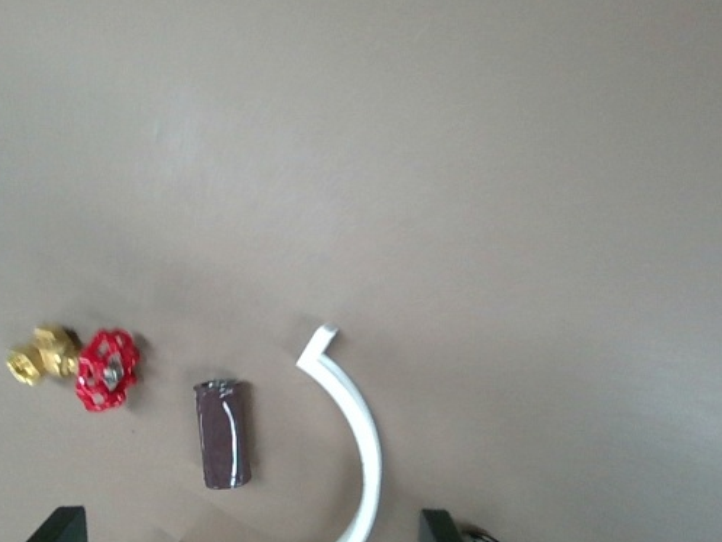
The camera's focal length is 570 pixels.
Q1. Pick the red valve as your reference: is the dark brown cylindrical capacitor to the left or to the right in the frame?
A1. right

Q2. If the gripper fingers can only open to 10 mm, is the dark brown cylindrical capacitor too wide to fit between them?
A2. yes

